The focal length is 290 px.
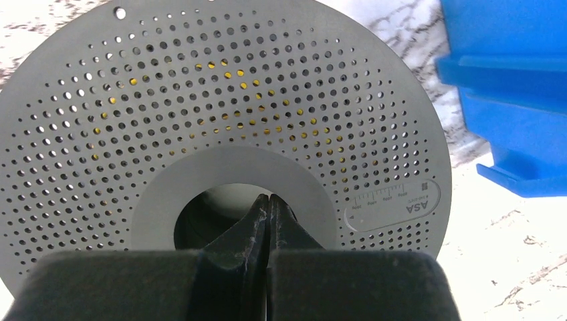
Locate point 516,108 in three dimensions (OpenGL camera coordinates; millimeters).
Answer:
(109, 26, -136)

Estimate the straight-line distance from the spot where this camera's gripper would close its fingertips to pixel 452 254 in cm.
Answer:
17.5

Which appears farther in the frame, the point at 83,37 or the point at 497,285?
the point at 497,285

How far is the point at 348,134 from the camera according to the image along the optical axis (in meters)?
0.12

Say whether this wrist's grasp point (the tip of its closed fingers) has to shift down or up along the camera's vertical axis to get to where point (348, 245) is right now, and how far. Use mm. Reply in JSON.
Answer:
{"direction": "down", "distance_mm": 19}

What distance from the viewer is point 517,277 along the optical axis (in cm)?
25.3

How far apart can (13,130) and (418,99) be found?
0.489 ft

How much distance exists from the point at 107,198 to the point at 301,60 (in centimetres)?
9.2

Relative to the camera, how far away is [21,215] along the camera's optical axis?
112 millimetres

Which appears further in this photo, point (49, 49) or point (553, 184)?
point (553, 184)

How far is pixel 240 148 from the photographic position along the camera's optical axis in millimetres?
113

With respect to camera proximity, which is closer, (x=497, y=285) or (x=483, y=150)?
(x=483, y=150)

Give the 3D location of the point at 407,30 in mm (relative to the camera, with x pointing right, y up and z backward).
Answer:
(71, 78, -168)

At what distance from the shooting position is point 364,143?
11.8 centimetres

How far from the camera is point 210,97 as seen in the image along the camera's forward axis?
0.342 feet

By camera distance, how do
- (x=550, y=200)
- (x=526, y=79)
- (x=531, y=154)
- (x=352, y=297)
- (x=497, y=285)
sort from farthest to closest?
(x=497, y=285) → (x=550, y=200) → (x=531, y=154) → (x=526, y=79) → (x=352, y=297)

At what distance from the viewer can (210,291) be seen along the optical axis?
1.53 inches

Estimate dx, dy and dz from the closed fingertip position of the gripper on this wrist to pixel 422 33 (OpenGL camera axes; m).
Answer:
(0.088, 0.096, -0.020)

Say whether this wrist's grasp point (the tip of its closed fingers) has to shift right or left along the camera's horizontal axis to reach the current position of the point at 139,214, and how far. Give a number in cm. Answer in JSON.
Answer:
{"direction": "left", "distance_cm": 5.2}

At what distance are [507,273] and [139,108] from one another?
30.8 centimetres

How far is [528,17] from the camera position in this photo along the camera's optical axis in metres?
0.11

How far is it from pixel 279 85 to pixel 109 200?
81mm

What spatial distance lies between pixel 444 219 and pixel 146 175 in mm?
134

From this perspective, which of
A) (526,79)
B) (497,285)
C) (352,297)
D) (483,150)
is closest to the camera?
(352,297)

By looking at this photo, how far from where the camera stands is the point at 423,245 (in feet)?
0.46

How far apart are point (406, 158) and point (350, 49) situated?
51mm

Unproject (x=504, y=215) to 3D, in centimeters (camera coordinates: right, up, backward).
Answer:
(17.2, -4.0, -22.6)
